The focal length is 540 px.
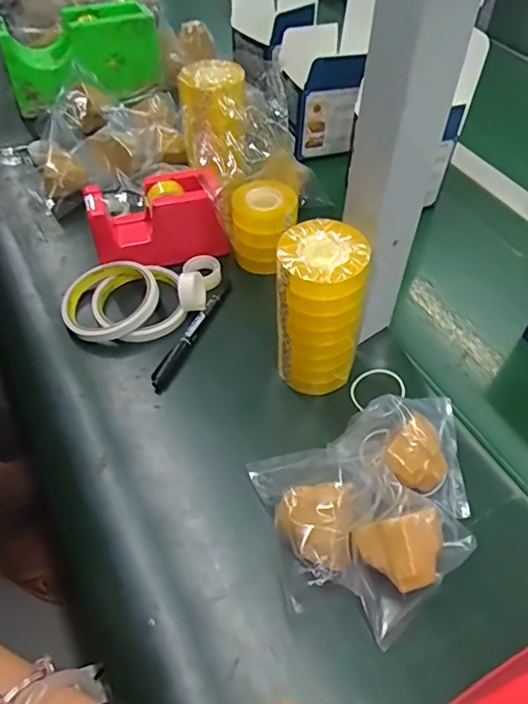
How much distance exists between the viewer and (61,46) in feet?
2.073

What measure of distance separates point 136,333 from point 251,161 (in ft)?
0.580

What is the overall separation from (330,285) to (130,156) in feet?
1.119

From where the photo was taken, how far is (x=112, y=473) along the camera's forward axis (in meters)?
0.407

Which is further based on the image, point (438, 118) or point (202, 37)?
point (202, 37)

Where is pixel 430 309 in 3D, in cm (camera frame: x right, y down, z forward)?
(16.2, -4.1, 52.8)

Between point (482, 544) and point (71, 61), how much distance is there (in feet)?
2.165

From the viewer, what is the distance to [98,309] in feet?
1.638

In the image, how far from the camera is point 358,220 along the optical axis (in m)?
0.384

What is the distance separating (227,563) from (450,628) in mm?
151

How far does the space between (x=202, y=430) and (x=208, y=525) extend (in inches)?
3.10

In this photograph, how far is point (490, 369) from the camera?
0.486 m

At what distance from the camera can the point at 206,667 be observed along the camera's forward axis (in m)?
0.335

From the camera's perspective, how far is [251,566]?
0.371 meters

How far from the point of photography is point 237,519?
0.396 m

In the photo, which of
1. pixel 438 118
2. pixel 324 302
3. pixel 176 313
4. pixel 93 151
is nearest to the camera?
pixel 438 118

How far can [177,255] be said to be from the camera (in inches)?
21.27

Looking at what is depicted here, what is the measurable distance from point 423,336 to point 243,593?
0.284 meters

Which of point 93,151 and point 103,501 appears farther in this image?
point 93,151

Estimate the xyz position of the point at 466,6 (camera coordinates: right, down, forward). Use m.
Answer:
(0.103, -0.177, 0.276)

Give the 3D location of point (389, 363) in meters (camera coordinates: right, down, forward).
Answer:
(0.111, 0.010, 0.481)

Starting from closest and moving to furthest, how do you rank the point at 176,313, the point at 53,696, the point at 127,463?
the point at 53,696 < the point at 127,463 < the point at 176,313
